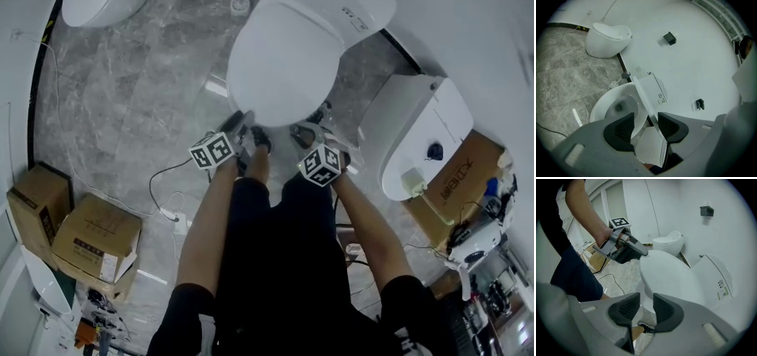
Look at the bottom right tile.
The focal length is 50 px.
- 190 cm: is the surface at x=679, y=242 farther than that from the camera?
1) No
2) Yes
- 1
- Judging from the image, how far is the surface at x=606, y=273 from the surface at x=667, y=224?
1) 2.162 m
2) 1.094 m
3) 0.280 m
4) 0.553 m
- 1
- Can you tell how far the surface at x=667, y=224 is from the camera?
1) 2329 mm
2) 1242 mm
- 2
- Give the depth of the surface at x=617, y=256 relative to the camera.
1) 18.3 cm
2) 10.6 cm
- 1
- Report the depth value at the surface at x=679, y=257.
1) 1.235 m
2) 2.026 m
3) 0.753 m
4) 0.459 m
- 1
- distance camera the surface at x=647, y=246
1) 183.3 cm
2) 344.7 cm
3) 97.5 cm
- 1
